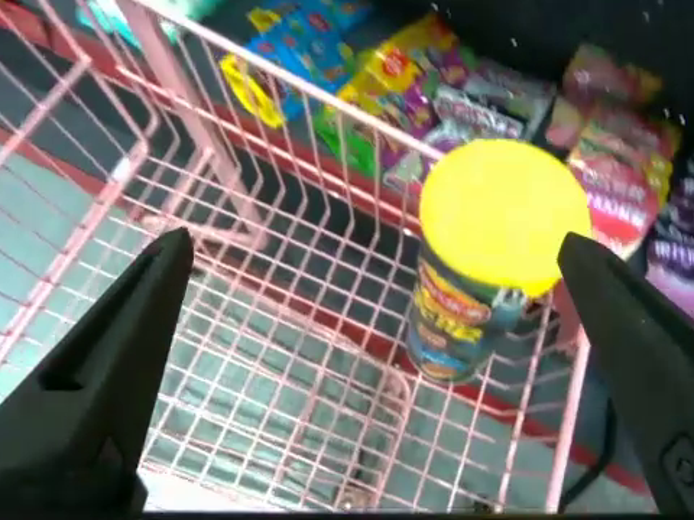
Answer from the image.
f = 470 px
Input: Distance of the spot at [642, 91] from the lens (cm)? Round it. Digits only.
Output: 61
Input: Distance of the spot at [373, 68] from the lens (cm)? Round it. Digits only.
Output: 58
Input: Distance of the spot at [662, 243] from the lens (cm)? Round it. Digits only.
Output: 54
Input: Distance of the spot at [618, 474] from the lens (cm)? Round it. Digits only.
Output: 84
